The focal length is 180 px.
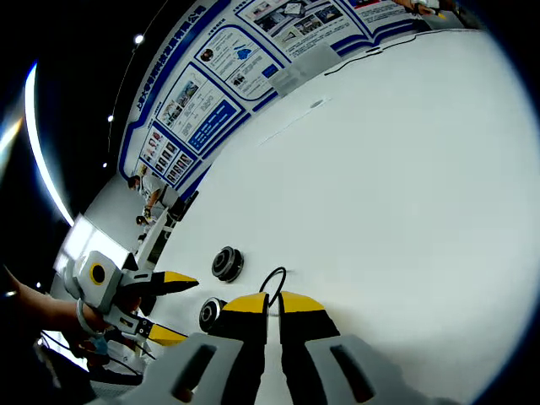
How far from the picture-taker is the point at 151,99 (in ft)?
6.267

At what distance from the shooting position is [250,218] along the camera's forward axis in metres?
0.254

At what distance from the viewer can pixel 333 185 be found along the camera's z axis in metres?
0.177

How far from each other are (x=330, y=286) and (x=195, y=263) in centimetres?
26.2

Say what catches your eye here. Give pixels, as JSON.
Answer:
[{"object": "thin black rubber ring", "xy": [274, 279]}]

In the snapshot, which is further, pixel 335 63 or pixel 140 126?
pixel 140 126

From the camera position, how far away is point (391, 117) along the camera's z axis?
17.0 centimetres

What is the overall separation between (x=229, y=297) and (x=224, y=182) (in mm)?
373

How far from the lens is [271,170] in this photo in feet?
1.030

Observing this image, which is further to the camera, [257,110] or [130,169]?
[130,169]

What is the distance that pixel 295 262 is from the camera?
0.494 ft

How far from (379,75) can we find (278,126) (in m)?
0.323

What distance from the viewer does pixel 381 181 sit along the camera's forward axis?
13.6 cm

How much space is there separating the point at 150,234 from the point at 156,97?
2.034 meters

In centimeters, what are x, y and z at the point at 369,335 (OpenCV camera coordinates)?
(5.7, 7.4, 7.3)

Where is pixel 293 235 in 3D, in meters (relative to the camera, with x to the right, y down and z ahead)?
(0.020, 0.027, 0.174)

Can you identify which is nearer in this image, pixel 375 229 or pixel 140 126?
pixel 375 229

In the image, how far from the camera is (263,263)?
0.178m
